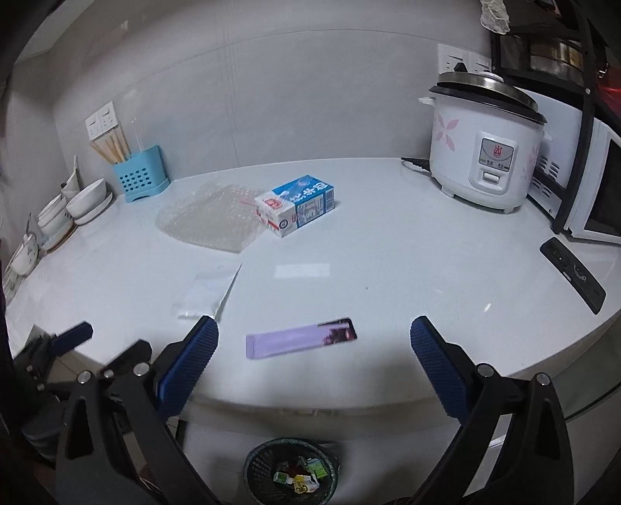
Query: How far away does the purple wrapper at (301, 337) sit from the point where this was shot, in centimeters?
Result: Approx. 21.8 cm
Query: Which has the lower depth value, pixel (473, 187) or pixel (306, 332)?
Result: Pixel (306, 332)
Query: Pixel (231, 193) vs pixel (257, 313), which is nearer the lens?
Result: Pixel (257, 313)
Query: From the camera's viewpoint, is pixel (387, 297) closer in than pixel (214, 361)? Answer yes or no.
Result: No
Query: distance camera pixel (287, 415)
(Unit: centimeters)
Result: Approx. 17.3 cm
